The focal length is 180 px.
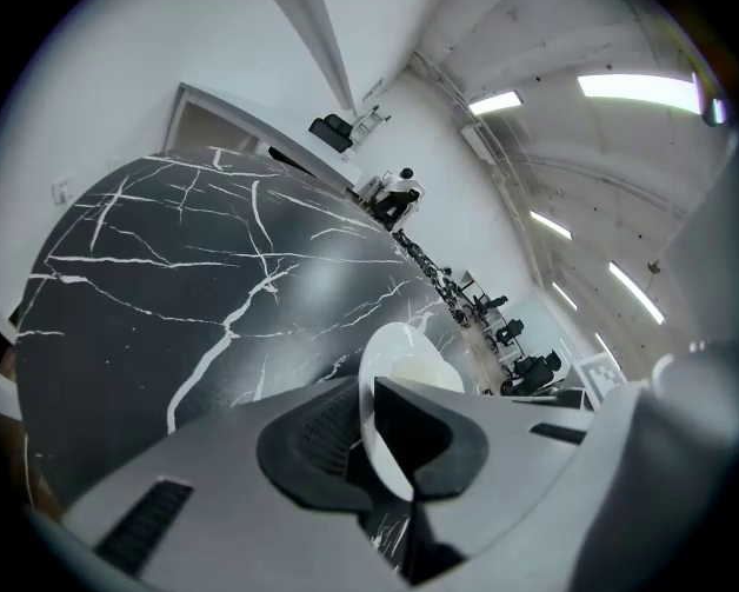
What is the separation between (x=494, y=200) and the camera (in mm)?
3791

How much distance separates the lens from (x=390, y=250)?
514 millimetres

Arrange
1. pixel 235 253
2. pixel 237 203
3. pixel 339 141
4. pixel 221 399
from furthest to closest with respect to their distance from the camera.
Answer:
pixel 339 141, pixel 237 203, pixel 235 253, pixel 221 399

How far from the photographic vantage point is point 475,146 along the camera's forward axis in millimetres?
2831

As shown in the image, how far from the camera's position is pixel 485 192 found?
12.125 feet

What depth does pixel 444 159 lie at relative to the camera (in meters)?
3.32

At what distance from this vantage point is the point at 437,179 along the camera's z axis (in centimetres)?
361.4

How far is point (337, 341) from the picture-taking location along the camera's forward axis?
0.592 feet

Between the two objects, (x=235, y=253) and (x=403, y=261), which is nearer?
(x=235, y=253)

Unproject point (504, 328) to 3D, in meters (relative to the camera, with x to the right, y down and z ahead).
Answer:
(3.703, 0.928, 4.180)

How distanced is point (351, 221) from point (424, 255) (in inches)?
163.94

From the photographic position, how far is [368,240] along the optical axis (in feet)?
1.43

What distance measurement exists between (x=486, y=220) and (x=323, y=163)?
202.89 inches

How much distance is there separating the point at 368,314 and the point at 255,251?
164 millimetres

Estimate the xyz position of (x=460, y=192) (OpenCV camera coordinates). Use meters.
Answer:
(2.280, -2.573, 3.754)

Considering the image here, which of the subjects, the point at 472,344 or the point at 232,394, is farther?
the point at 472,344

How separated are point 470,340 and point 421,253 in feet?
7.53
